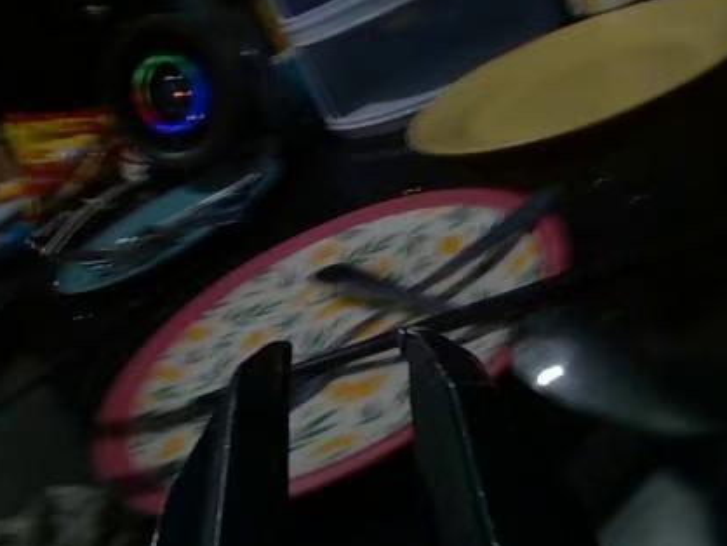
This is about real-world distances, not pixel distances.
### What's the spatial distance between the spot at pixel (119, 470) and the spot at pixel (211, 385)? No need to be exact.
approximately 0.06 meters

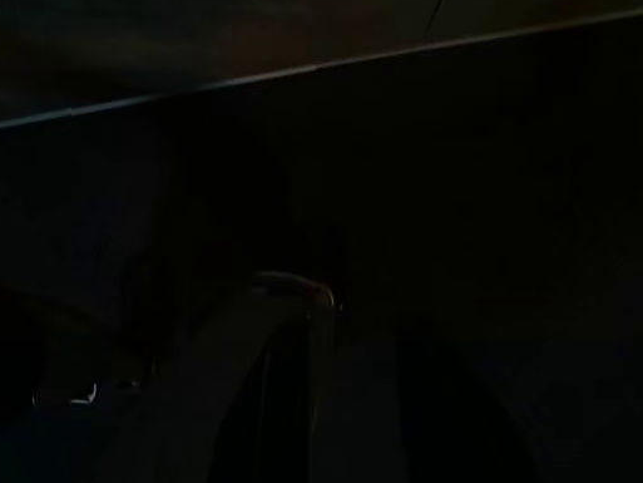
### What's the spatial distance between the spot at pixel (245, 70) and the spot at pixel (54, 366)? No need to be exact.
approximately 0.37 meters

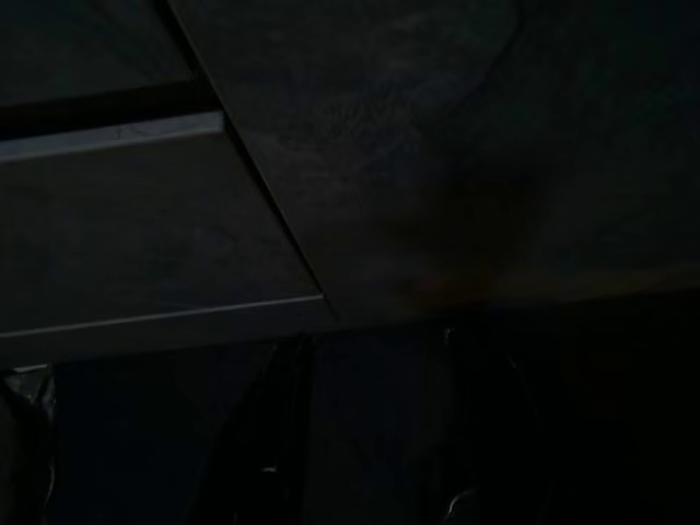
### What's the spatial distance between the spot at pixel (648, 177) and the spot at pixel (271, 471)? No need to be exact.
approximately 0.19 meters

